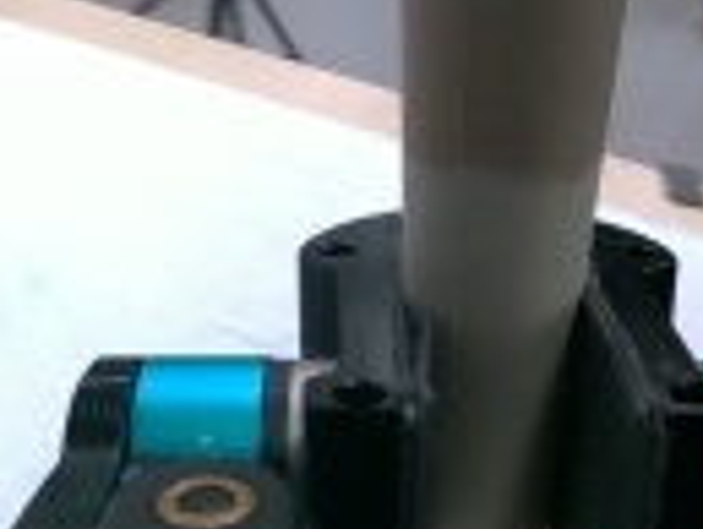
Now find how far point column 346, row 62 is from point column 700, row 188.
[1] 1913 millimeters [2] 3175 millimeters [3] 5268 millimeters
[1]
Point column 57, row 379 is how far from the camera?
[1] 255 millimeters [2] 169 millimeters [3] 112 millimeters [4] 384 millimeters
[4]
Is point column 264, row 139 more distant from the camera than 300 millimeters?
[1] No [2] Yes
[2]
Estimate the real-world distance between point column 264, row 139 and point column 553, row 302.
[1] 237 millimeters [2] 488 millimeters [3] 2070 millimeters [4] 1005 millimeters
[2]
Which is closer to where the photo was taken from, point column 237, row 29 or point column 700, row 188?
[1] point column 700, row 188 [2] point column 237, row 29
[1]
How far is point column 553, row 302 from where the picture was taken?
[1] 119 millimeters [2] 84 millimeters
[2]
